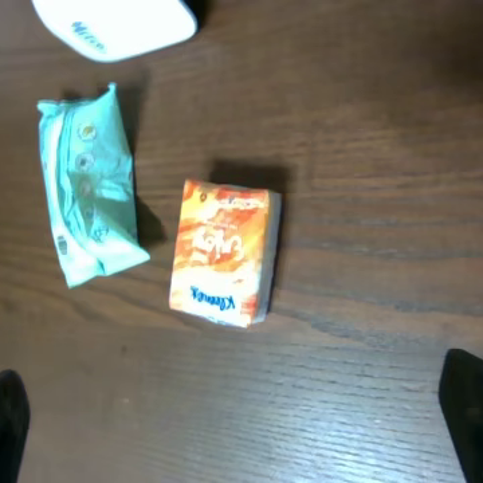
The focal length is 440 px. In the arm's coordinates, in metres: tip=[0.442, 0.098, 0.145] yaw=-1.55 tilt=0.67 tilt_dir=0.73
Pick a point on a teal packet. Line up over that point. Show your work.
Teal packet: pixel (86, 160)
Where the gripper would land: (353, 322)
Offset right in the picture ≈ -0.153 m
Offset up in the picture ≈ 0.094 m
Picture right, in the arm's axes = (cos(yaw), sin(yaw)) = (cos(-1.55), sin(-1.55)) = (0.021, -1.000)
Picture up, in the arm's axes = (-sin(yaw), cos(yaw)) = (1.000, 0.021)
Move = offset right × picture right + offset up × picture up = -0.153 × (0.021, -1.000) + 0.094 × (1.000, 0.021) = (0.091, 0.155) m
New position = tip + move = (0.442, 0.098) + (0.091, 0.155) = (0.533, 0.253) m
Length of the move = √(0.091² + 0.155²) = 0.180 m
Lined up before moving (within 0.02 m)? 0.180 ≥ 0.02, so no
